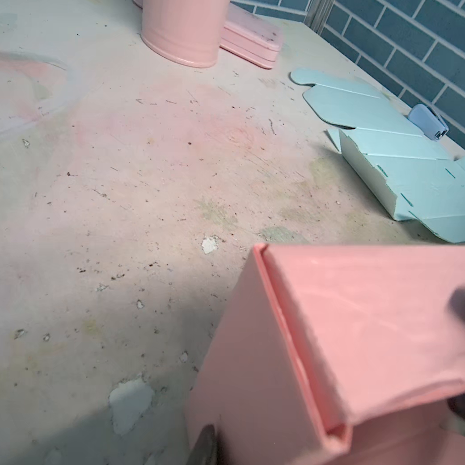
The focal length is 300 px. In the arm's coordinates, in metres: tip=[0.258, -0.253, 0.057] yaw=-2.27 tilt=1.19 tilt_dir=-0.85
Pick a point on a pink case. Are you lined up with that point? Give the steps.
Pink case: pixel (251, 38)
Spot straight below the gripper: (239, 437)
Error right in the picture ≈ 0.025 m
Error up in the picture ≈ 0.447 m
Picture right, in the arm's axes = (cos(yaw), sin(yaw)) = (cos(-2.27), sin(-2.27)) = (-0.644, -0.765)
Picture up, in the arm's axes = (-sin(yaw), cos(yaw)) = (0.765, -0.644)
Move = error right × picture right + error up × picture up = 0.025 × (-0.644, -0.765) + 0.447 × (0.765, -0.644) = (0.326, -0.307) m
New position = tip + move = (0.258, -0.253) + (0.326, -0.307) = (0.584, -0.560) m
Length of the move = √(0.326² + (-0.307)²) = 0.448 m
Lined up (within 0.02 m)? 0.448 ≥ 0.02, so no
